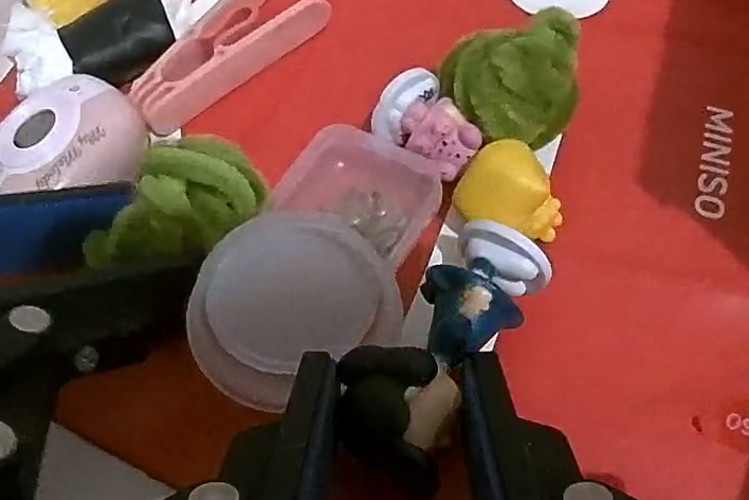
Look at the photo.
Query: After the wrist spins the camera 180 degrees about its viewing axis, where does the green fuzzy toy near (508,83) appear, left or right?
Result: left
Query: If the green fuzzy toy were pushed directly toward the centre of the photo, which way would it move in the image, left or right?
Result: left
